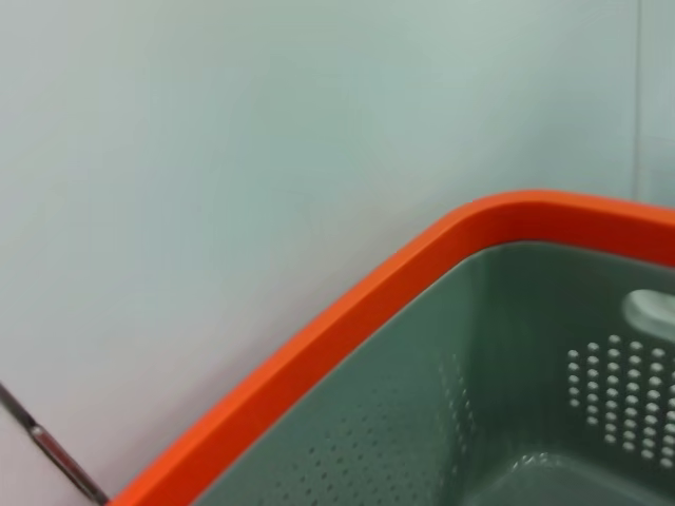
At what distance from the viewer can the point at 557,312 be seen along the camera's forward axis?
318 millimetres

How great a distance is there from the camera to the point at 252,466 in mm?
264

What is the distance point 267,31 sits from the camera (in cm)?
22.4

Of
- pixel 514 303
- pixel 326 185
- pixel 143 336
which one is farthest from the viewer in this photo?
pixel 514 303

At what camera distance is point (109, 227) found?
21.3cm

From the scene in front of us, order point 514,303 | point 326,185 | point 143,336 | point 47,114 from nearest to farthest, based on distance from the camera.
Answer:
point 47,114, point 143,336, point 326,185, point 514,303

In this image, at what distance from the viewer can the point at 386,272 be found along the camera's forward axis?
0.282 m

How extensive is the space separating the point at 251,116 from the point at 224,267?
0.059m

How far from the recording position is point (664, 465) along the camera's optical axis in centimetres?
33.9

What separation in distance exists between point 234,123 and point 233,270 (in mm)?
58

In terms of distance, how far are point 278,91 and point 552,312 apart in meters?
0.176

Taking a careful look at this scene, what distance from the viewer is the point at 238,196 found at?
24.3cm

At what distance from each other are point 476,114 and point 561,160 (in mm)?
102

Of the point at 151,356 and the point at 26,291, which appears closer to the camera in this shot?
the point at 26,291

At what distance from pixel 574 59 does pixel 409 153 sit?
0.139m

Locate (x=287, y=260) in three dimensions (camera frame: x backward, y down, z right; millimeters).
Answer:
(-272, 1, -18)

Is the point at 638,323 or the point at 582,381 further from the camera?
the point at 582,381

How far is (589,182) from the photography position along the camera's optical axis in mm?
432

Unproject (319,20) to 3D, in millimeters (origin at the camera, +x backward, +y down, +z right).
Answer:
(-237, -87, -4)

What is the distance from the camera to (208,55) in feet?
0.697

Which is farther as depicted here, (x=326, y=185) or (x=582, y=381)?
(x=582, y=381)

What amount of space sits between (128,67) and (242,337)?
0.120 meters

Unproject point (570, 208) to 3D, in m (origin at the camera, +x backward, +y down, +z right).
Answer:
(-0.281, -0.022, 0.104)
